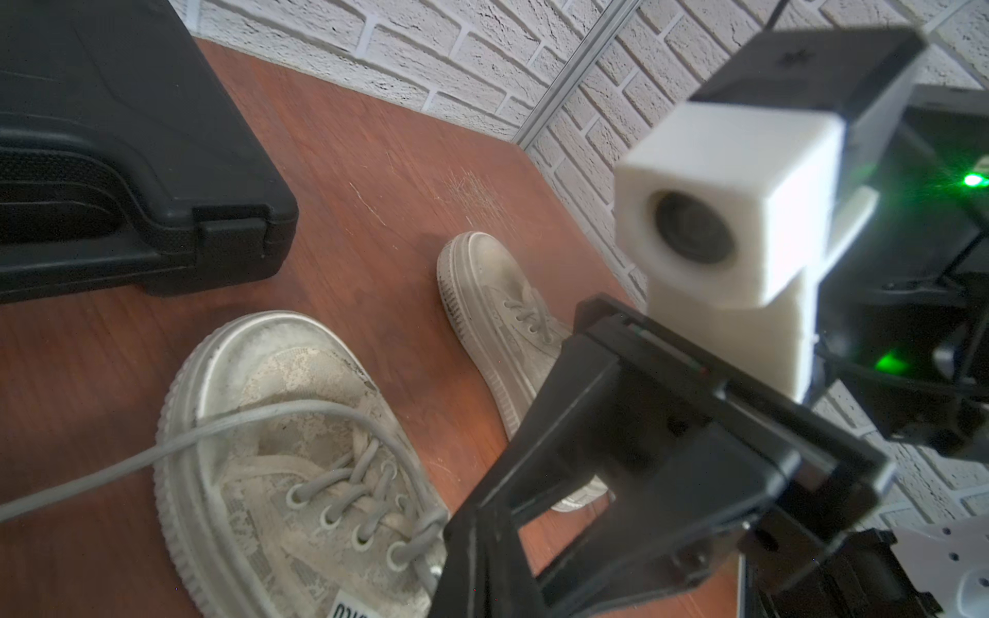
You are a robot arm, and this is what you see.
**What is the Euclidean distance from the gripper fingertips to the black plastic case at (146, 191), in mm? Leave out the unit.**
188

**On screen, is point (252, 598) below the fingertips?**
Yep.

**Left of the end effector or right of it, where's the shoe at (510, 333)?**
right

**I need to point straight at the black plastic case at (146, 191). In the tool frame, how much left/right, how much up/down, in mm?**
148 to the left, 67 up

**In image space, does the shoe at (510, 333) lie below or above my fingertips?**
Above.

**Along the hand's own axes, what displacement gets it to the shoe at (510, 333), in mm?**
19 to the right, 50 down, 186 forward

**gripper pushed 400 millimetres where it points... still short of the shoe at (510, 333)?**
Nope.

